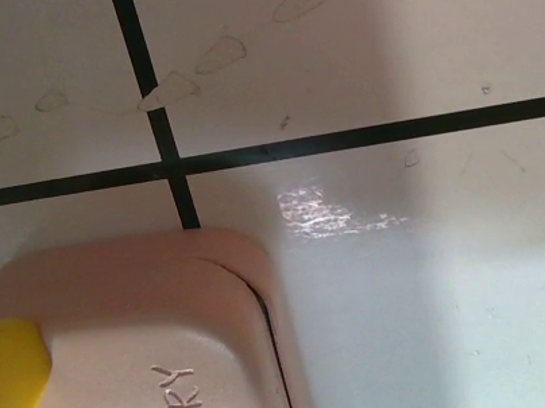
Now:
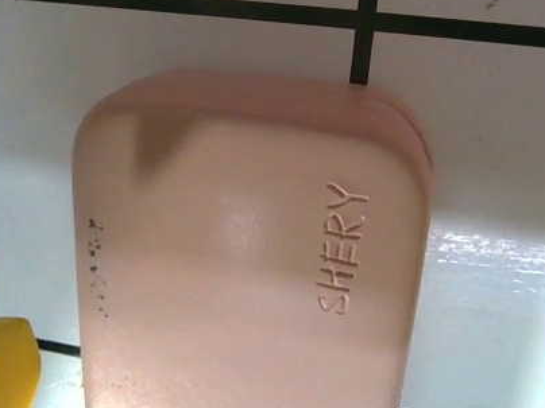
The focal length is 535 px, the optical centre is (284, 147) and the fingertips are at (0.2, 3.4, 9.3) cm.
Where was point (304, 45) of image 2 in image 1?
[126, 204]
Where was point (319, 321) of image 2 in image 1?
out of view
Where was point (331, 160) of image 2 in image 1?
[143, 348]
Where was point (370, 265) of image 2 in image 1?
out of view
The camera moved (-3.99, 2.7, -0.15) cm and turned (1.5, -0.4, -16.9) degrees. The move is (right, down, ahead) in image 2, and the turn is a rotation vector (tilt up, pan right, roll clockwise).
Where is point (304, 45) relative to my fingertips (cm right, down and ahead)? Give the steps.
In image 1: (126, 204)
Lens distortion: small
Without the rotation = (126, 204) rotated by (-1.5, 0.4, 16.9) degrees = (118, 170)
Disparity in x = 118 − 304 = -186 px
Pixels from centre = 118 − 284 = -166 px
Depth = (focal length × move right − pixels from centre × move ahead) / disparity = (535 × (-3.99) − (-166) × (-0.15)) / (-186) = (-2134.65 − 24.9) / (-186) = -2159.55 / (-186) = 11.6 cm
Right of the camera = (x − centre x) × depth / focal length = (304 − 284) × 11.6 / 535 = 0.4 cm
Down from the camera = (y − centre y) × depth / focal length = (45 − 147) × 11.6 / 535 = -2.2 cm
Offset = (right, down, depth) − fingertips = (0.4, -2.2, 11.6) − (0.2, 3.4, 9.3) = (0.2, -5.6, 2.3) cm
Between the fingers? no
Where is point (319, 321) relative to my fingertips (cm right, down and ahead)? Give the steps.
In image 1: out of view, so can't triangulate
Depth by eye ≈ 10.3 cm
Right of the camera = (x − centre x) × depth / focal length = (319 − 284) × 10.3 / 535 = 0.7 cm
Down from the camera = (y − centre y) × depth / focal length = (321 − 147) × 10.3 / 535 = 3.3 cm
Offset = (right, down, depth) − fingertips = (0.7, 3.3, 10.3) − (0.2, 3.4, 9.3) = (0.5, -0.1, 1.0) cm
Between the fingers? maybe
